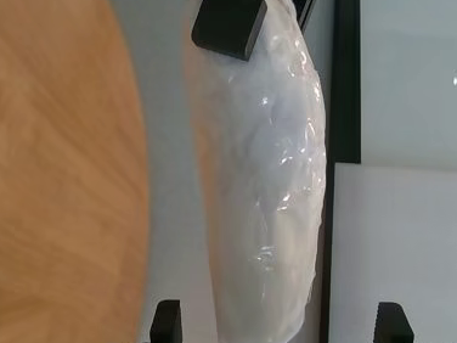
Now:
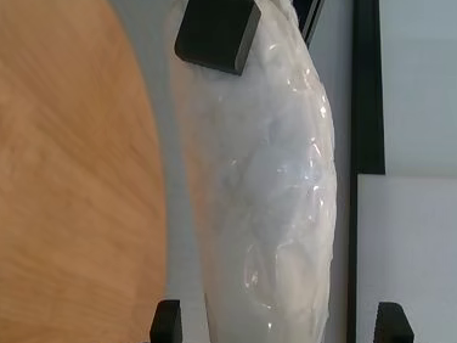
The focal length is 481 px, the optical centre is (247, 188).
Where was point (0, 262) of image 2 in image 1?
out of view
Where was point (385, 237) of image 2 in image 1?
[360, 224]
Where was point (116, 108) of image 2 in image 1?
[105, 90]
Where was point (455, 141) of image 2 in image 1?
[429, 135]
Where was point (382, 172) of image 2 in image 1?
[358, 161]
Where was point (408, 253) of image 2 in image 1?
[381, 240]
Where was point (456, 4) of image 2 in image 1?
[435, 2]
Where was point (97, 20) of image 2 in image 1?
[91, 2]
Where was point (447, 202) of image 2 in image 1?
[420, 192]
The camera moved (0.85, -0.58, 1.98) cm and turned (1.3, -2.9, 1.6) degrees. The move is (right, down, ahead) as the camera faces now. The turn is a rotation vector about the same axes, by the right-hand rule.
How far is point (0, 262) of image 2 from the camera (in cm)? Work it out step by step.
In image 1: out of view, so can't triangulate
Depth ≈ 31.2 cm
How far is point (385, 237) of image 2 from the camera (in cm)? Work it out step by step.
In image 1: (360, 224)
Lens distortion: small
Corrected for the turn = (360, 224) rotated by (-1.3, 2.9, -1.6) degrees = (387, 232)
Parallax in y = 232 - 237 = -5 px, too small to triangulate
Depth ≈ 67.8 cm
